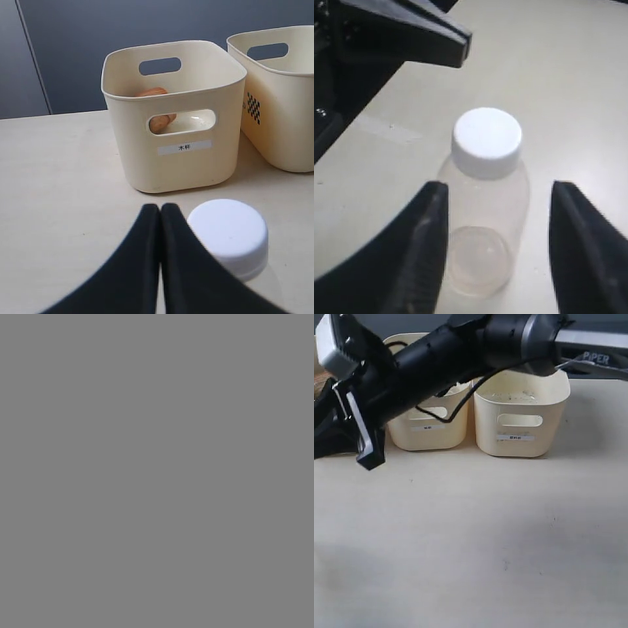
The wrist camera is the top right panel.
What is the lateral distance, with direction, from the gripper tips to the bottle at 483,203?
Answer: 1.0 centimetres left
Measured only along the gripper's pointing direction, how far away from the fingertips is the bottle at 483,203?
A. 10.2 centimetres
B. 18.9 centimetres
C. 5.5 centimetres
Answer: A. 10.2 centimetres
